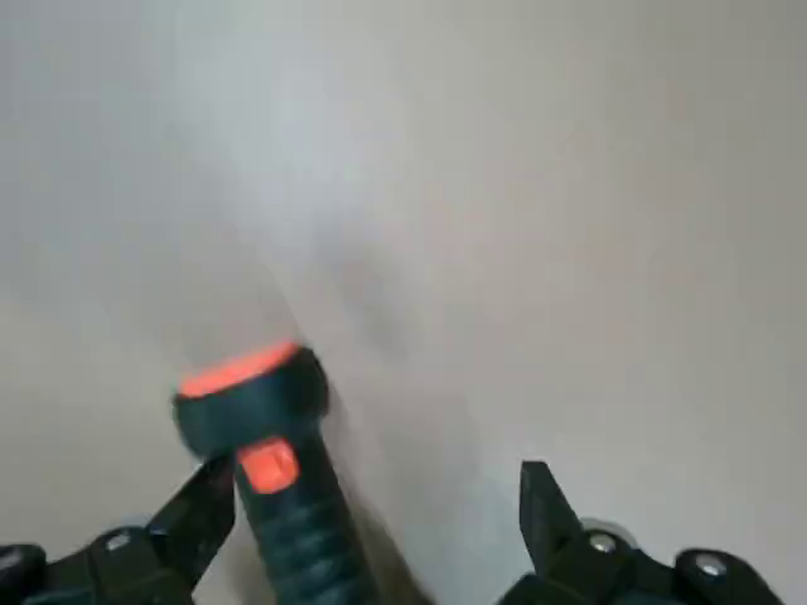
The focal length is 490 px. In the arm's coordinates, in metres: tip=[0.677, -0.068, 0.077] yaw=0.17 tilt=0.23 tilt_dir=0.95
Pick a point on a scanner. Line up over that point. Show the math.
Scanner: at (262, 435)
Going straight down, the gripper lands at: (364, 424)
Error right in the picture ≈ -0.038 m
Error up in the picture ≈ 0.010 m (measured in the arm's xy plane; from this camera angle, the point appears below the landing spot)
Picture right, in the arm's axes = (cos(yaw), sin(yaw)) = (cos(0.17), sin(0.17)) = (0.986, 0.169)
Picture up, in the arm's axes = (-sin(yaw), cos(yaw)) = (-0.169, 0.986)
Move = error right · picture right + error up · picture up = -0.038 · (0.986, 0.169) + 0.010 · (-0.169, 0.986) = (-0.039, 0.003) m
Goal = tip + move = (0.677, -0.068) + (-0.039, 0.003) = (0.638, -0.065) m
Length of the move = √((-0.039)² + 0.003²) = 0.039 m
Lined up before moving (within 0.02 m)? 0.039 ≥ 0.02, so no
